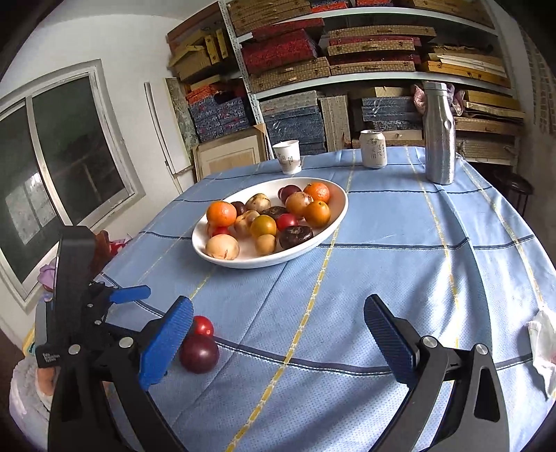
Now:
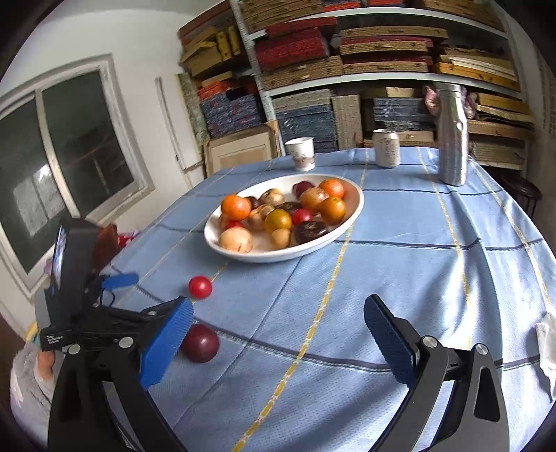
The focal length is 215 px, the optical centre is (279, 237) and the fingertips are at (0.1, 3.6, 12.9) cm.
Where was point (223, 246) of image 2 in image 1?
[209, 253]
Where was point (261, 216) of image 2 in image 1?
[247, 221]
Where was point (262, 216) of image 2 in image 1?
[248, 222]
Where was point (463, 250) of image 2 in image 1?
[450, 250]
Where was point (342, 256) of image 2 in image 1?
[327, 260]
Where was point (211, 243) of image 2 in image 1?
[199, 251]
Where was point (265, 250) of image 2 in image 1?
[251, 256]
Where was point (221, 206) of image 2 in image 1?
[207, 212]
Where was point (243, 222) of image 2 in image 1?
[229, 228]
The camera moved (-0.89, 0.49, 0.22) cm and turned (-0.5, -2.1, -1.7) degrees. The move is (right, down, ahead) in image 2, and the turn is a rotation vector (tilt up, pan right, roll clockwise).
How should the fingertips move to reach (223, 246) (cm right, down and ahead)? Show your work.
In image 1: (209, 253)
Lens distortion: small
Corrected for the turn = (209, 253) rotated by (0.5, 2.1, 1.7) degrees = (217, 249)
Parallax in x = 217 - 223 = -6 px, too small to triangulate
Depth ≈ 27.6 cm
Right of the camera ≈ -7.4 cm
Down from the camera ≈ 1.2 cm
From the fingertips = (right, down, depth) - fingertips = (-7.4, 1.2, 27.6) - (0.1, 3.6, 12.9) = (-7.5, -2.4, 14.7) cm
Would the fingertips close on that exact spot? no
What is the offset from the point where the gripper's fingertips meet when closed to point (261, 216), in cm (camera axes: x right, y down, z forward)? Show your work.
In image 1: (247, 221)
Lens distortion: small
Corrected for the turn = (247, 221) rotated by (0.5, 2.1, 1.7) degrees = (256, 218)
Parallax in x = 256 - 261 = -5 px, too small to triangulate
Depth ≈ 32.1 cm
Right of the camera = (x - centre x) * depth / focal length = (261 - 279) * 32.1 / 215 = -2.7 cm
Down from the camera = (y - centre y) * depth / focal length = (216 - 237) * 32.1 / 215 = -3.1 cm
From the fingertips = (right, down, depth) - fingertips = (-2.7, -3.1, 32.1) - (0.1, 3.6, 12.9) = (-2.8, -6.7, 19.2) cm
Would the fingertips close on that exact spot? no
